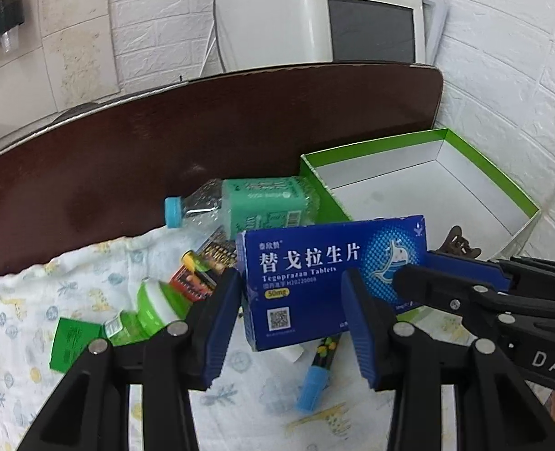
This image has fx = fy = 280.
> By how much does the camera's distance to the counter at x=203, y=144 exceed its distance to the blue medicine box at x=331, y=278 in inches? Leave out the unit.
5.0
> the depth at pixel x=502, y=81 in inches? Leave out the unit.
9.8
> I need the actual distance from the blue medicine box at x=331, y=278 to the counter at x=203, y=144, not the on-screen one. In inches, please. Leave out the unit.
7.3
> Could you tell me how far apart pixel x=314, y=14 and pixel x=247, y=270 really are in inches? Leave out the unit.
11.2
